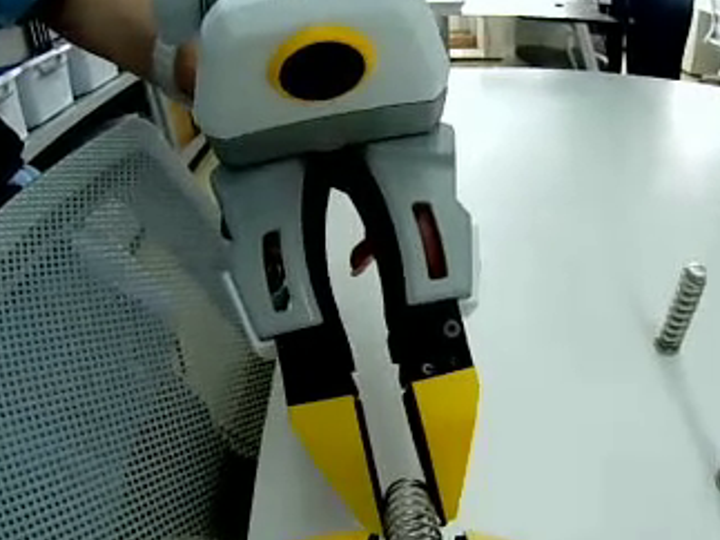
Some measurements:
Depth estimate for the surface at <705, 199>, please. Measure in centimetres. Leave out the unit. 35.6
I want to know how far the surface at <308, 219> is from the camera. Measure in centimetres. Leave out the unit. 15.4
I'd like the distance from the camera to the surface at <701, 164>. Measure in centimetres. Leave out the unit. 41.3
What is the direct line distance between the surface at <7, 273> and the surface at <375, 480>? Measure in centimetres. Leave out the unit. 19.2
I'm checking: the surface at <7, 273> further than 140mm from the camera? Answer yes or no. yes
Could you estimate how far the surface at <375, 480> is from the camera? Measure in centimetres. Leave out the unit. 13.3
